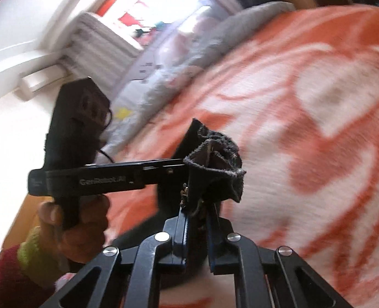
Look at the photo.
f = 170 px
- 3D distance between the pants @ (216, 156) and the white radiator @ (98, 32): 2.605 m.
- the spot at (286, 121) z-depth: 0.208 m.
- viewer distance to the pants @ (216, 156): 0.103 m.
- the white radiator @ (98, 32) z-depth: 1.628 m.
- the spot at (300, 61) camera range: 0.258 m.
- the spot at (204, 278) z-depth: 0.151 m.
